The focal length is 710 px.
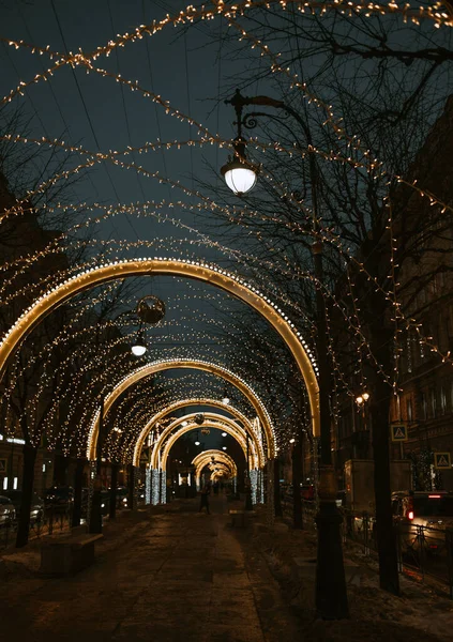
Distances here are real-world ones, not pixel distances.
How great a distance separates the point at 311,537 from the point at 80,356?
12.4 metres

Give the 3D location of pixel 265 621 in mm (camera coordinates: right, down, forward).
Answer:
(556, 4333, 10305)

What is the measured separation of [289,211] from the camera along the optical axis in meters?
14.5

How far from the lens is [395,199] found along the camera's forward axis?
515 inches

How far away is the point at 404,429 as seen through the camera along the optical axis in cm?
1998

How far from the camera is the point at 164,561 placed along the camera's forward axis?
56.7 ft

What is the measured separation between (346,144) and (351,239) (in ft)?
6.08

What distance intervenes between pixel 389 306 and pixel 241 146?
20.1ft

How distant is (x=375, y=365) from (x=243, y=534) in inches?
576

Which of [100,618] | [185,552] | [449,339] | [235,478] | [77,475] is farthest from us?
[235,478]

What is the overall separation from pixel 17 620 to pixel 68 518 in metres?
22.7

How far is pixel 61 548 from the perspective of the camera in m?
14.6

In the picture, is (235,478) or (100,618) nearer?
(100,618)

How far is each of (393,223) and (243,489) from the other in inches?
2039

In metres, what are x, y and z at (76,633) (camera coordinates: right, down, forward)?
(-1.98, 4.13, 9.41)

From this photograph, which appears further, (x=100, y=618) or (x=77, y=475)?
(x=77, y=475)

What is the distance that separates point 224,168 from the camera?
373 inches

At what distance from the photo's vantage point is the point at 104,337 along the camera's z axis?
34094 mm

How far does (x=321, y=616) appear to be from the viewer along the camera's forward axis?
954 cm

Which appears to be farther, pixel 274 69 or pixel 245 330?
pixel 245 330

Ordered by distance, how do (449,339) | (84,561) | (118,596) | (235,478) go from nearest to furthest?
(118,596)
(84,561)
(449,339)
(235,478)

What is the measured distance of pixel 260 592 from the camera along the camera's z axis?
12773 mm

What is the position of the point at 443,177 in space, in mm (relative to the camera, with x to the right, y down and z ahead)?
(3968, -2629, 13039)
